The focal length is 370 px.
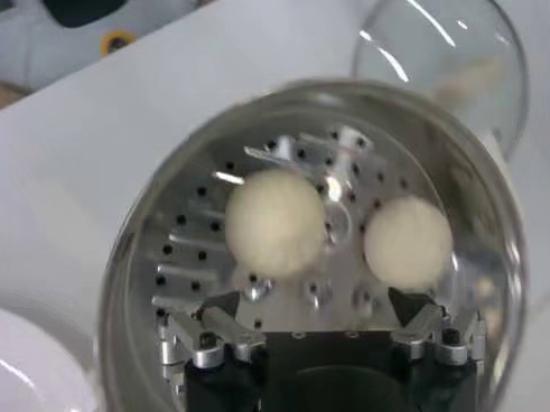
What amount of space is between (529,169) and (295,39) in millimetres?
399

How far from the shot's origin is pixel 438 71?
0.483 metres

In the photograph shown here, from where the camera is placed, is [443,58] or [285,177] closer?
[285,177]

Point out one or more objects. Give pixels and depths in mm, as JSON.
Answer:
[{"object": "perforated floor", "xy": [190, 263], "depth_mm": 273}]

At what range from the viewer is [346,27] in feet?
1.485

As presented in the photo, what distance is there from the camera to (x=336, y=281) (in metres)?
0.306

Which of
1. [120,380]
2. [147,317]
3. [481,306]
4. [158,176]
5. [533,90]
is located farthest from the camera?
[533,90]

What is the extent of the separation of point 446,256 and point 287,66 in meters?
0.281

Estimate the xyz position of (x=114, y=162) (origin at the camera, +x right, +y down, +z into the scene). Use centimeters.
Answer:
(-16.5, -4.4, 39.3)

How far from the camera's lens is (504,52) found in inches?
20.36

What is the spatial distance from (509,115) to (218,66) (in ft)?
1.380

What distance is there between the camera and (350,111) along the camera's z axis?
290 millimetres

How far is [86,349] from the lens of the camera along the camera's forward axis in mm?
390

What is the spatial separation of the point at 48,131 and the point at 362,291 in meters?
0.338

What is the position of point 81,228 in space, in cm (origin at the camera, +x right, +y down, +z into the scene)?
(-19.6, 2.4, 38.7)

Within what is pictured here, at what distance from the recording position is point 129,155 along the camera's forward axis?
0.396 meters

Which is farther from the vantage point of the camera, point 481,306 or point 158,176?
point 481,306

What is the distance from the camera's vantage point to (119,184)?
39.5 centimetres
